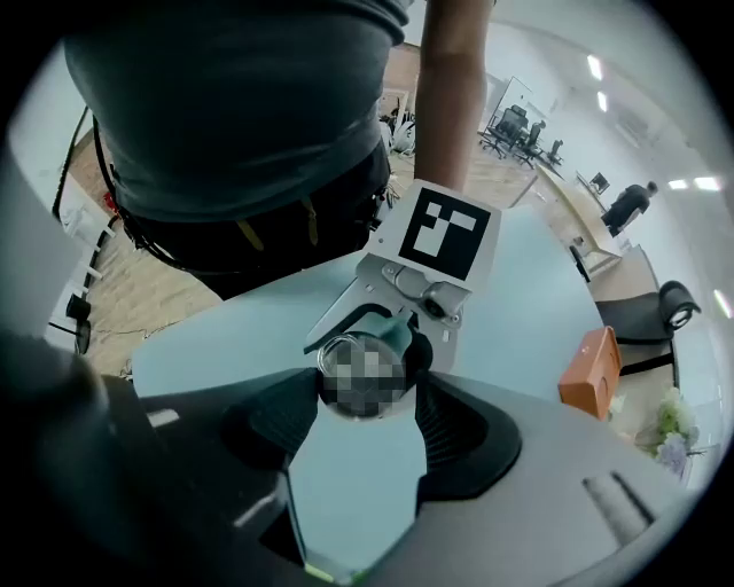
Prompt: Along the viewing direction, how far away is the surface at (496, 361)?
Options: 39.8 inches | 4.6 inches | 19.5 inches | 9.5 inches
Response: 9.5 inches

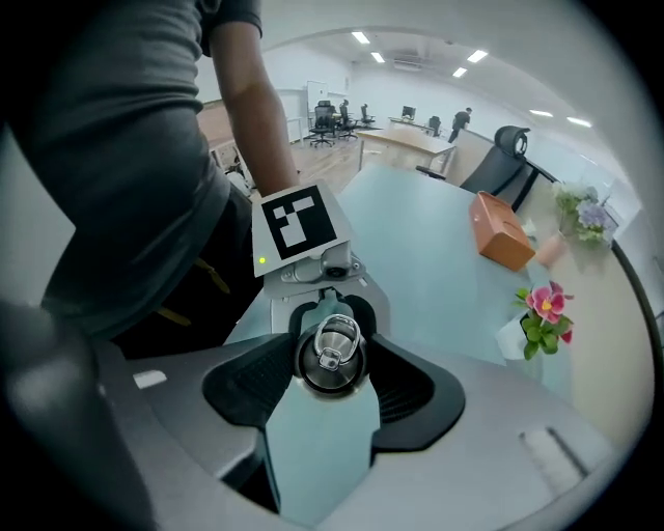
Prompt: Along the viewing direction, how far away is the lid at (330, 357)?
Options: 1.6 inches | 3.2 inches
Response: 3.2 inches

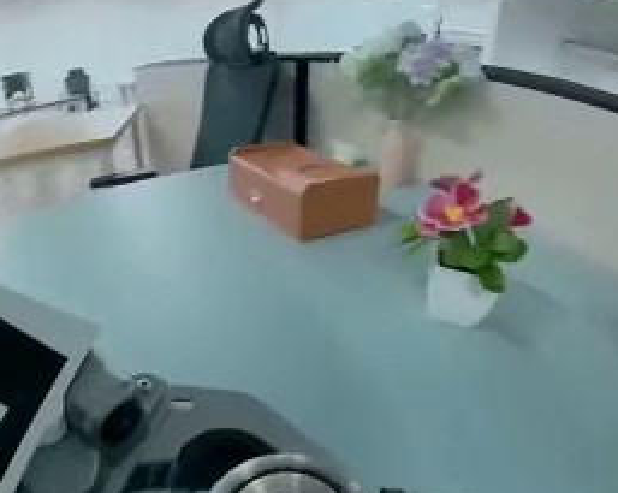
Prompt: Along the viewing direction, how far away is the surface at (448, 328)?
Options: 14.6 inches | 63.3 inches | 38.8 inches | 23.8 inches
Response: 14.6 inches

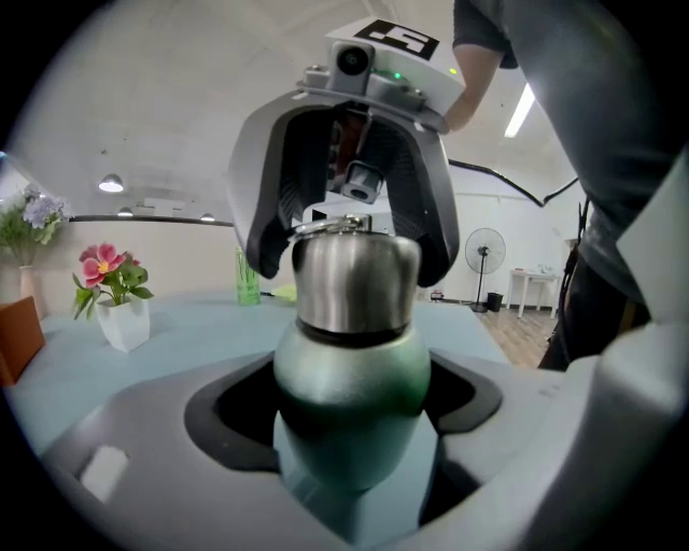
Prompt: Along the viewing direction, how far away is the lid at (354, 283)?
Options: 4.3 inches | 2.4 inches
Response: 2.4 inches

